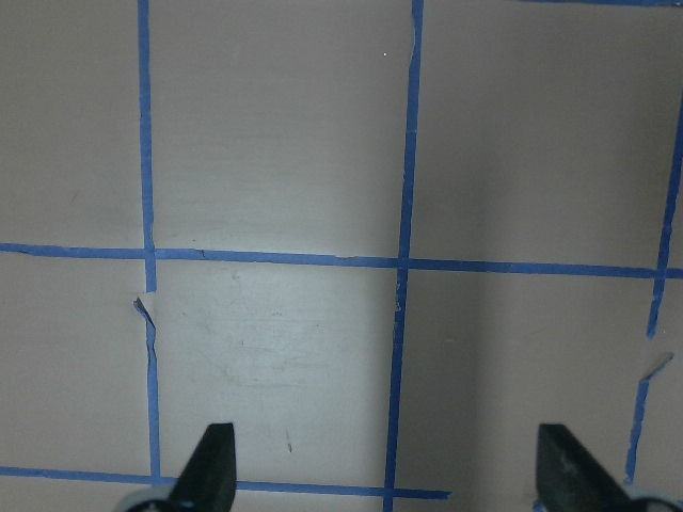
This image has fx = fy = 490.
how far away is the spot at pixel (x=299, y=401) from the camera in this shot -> 0.495 m
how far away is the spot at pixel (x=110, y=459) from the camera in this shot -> 0.510 m
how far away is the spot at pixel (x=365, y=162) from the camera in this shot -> 0.452 m
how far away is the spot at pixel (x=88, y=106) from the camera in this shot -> 0.449 m
